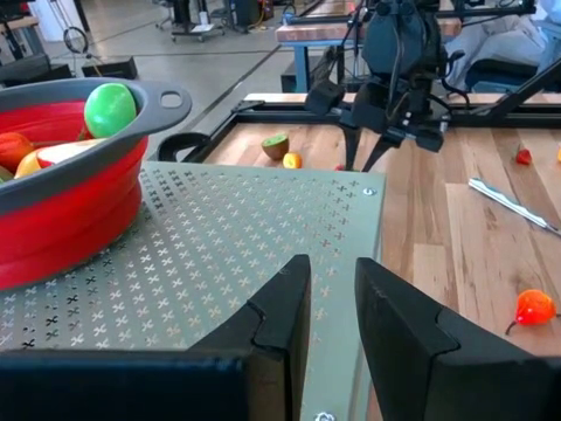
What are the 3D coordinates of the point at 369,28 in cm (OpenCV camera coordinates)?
(9.2, -18.7, 38.4)

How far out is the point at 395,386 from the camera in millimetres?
73

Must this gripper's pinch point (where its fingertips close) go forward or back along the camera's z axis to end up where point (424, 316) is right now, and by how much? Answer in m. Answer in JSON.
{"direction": "back", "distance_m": 0.040}

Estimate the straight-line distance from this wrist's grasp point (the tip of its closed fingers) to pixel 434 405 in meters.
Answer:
0.054

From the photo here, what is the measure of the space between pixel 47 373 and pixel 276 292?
0.049 meters

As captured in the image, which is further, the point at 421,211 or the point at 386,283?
the point at 421,211

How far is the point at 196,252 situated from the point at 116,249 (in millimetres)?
57

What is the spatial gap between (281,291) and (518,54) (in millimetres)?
2107

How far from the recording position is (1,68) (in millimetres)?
3237

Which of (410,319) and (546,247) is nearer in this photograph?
(410,319)

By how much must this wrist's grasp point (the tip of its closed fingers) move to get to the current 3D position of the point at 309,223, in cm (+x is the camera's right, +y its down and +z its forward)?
(0.5, -1.1, 14.8)

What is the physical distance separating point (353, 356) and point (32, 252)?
179mm

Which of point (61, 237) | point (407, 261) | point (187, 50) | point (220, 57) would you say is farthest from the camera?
point (187, 50)

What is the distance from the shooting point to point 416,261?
42.5 cm

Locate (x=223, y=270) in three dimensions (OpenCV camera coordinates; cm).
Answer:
(-3.4, 3.6, 22.8)

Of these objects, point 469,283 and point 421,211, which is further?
point 421,211

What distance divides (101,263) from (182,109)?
4.36 inches

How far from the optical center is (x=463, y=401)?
49 millimetres

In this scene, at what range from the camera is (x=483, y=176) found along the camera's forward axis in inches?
21.70

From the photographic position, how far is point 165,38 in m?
5.612

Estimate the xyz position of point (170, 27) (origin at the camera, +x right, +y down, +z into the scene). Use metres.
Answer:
(-1.688, -2.807, 5.868)

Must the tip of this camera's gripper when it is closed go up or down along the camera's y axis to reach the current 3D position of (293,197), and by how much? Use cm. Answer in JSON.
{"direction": "up", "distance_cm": 3.0}

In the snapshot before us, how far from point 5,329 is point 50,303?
2.3 centimetres

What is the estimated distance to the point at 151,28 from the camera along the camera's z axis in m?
5.811

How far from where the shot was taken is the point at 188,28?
5.582 metres

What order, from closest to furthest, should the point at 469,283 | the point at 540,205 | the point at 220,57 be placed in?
the point at 469,283 < the point at 540,205 < the point at 220,57

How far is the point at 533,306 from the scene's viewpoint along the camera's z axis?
1.076 feet
